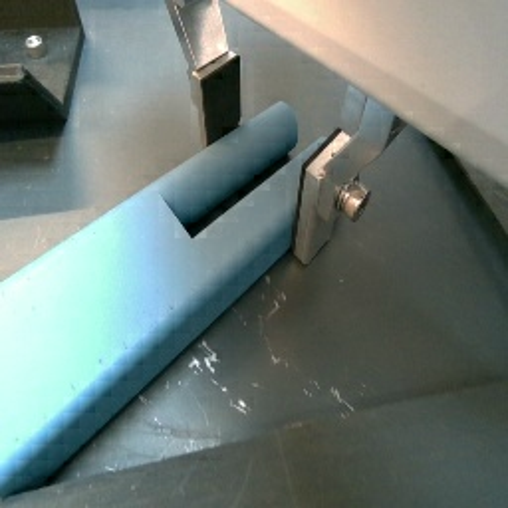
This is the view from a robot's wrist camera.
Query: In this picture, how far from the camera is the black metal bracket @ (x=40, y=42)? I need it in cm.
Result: 19.0
